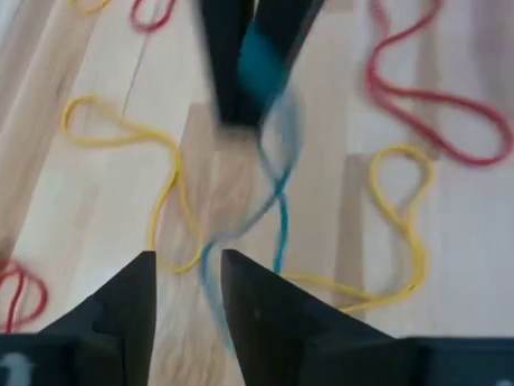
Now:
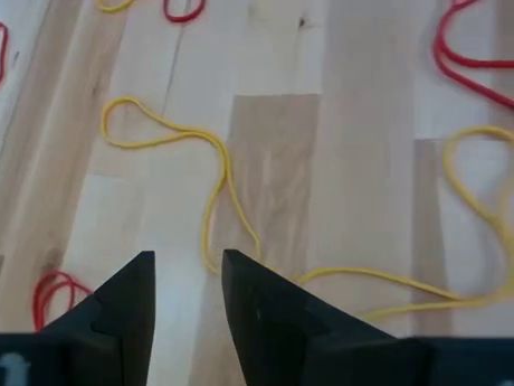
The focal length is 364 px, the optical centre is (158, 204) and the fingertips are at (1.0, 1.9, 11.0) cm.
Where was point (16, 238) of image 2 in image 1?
out of view
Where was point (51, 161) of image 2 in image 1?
[11, 152]
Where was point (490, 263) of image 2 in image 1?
[399, 267]
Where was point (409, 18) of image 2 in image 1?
[348, 46]
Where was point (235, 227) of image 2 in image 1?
[180, 224]
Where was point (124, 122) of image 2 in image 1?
[85, 120]
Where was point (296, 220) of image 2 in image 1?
[236, 222]
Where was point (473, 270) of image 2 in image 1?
[385, 272]
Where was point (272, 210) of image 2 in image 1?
[215, 210]
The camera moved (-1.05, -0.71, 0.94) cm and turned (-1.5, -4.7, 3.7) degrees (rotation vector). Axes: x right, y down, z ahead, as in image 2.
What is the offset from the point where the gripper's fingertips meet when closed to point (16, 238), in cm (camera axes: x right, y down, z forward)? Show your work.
In image 1: out of view, so can't triangulate
Depth ≈ 23.3 cm
Right of the camera = (x - centre x) · depth / focal length = (16 - 158) · 23.3 / 364 = -9.1 cm
Down from the camera = (y - centre y) · depth / focal length = (238 - 204) · 23.3 / 364 = 2.2 cm
Offset = (right, down, depth) - fingertips = (-9.1, 2.2, 23.3) - (1.0, 1.9, 11.0) = (-10.1, 0.3, 12.3) cm
Between the fingers? no
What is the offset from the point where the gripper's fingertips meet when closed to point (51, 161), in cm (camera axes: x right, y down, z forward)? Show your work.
In image 1: (11, 152)
Lens distortion: small, but the point shifts too little to triangulate reliably
Depth ≈ 24.4 cm
Right of the camera = (x - centre x) · depth / focal length = (51 - 158) · 24.4 / 364 = -7.2 cm
Down from the camera = (y - centre y) · depth / focal length = (161 - 204) · 24.4 / 364 = -2.9 cm
Offset = (right, down, depth) - fingertips = (-7.2, -2.9, 24.4) - (1.0, 1.9, 11.0) = (-8.2, -4.8, 13.4) cm
Between the fingers? no
